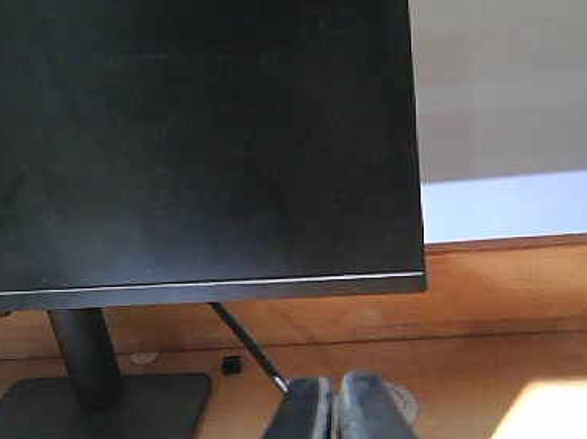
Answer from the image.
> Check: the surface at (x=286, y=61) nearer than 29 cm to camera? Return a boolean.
false
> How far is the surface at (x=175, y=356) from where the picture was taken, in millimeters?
roughly 664 mm
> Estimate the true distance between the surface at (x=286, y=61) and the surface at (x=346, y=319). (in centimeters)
roughly 30.5 cm
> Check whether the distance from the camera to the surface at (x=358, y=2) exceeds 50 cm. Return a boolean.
false
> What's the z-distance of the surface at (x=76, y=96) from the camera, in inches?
roughly 16.0 in
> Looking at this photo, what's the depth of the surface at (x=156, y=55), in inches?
roughly 15.4 in
